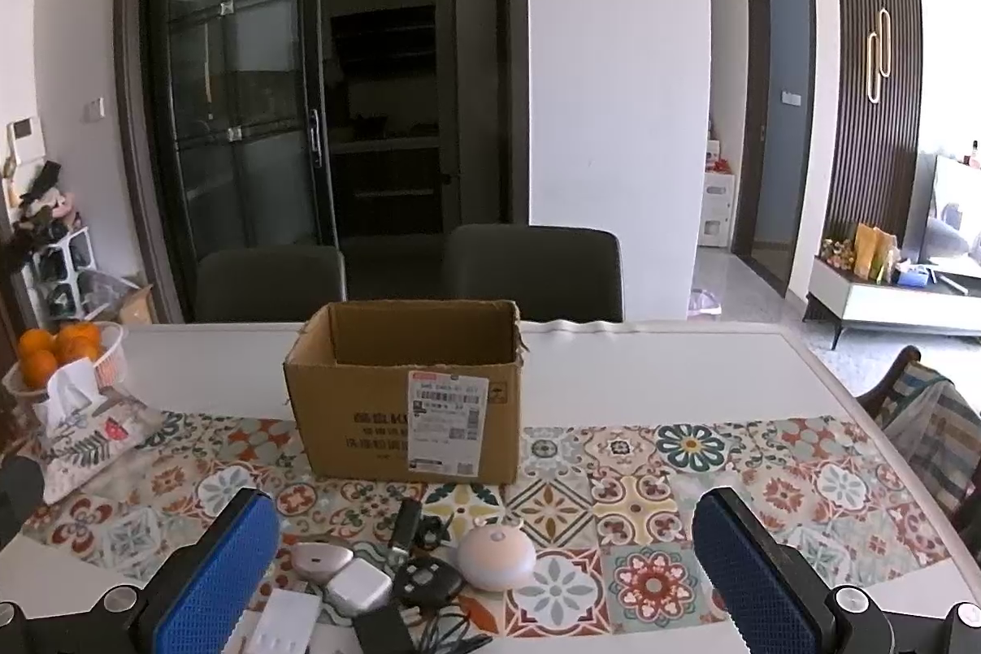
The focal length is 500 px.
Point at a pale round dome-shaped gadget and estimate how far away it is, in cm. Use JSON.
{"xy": [497, 560], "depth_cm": 40.8}
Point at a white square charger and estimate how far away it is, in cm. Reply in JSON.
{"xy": [358, 584], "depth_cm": 38.6}
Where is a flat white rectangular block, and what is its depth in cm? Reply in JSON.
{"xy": [281, 631], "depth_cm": 34.7}
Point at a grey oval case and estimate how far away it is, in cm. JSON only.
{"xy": [320, 556], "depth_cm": 41.1}
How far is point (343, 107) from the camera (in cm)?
319.1
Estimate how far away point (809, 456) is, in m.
0.535
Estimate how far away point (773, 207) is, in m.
3.259
